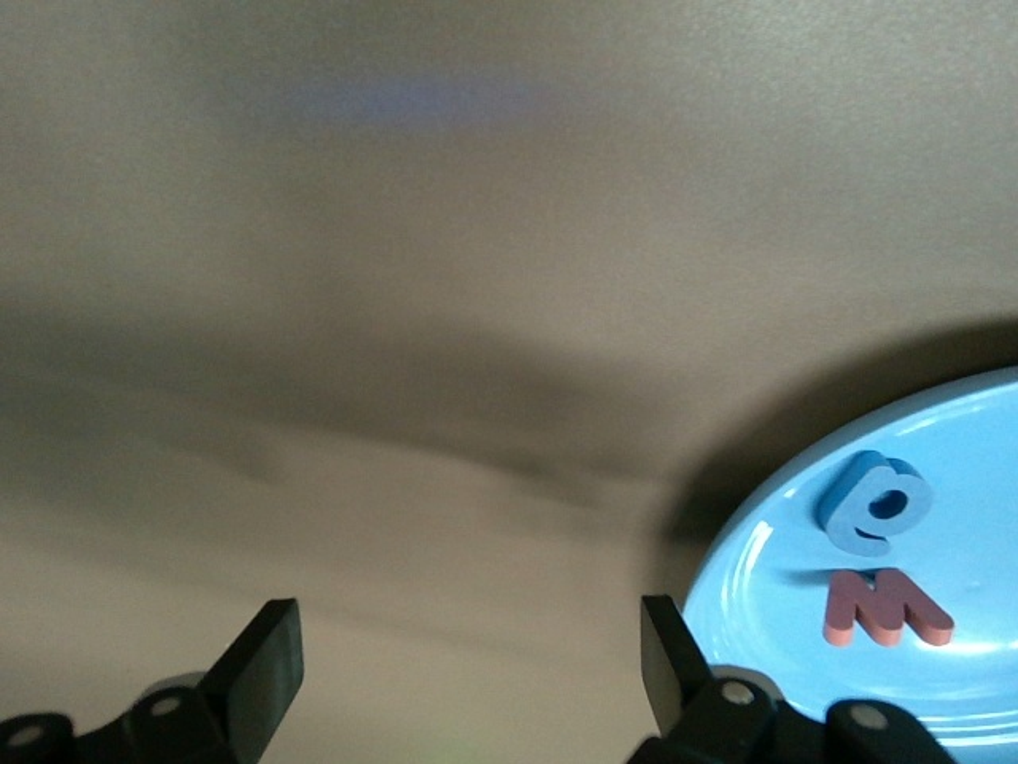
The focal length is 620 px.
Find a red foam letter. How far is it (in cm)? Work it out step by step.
Location: (896, 600)
Endpoints: (889, 569), (889, 645)
Size in pixels = 645 - 569 = 76 px
Actual size: about 2.5 cm
Depth = focal length * actual size / size in pixels = 620 * 2.5 / 76 = 20.4 cm
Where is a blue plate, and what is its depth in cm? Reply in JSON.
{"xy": [754, 611], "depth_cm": 21.3}
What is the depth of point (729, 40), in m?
0.131
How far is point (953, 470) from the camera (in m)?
0.178
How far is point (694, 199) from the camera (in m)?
0.149
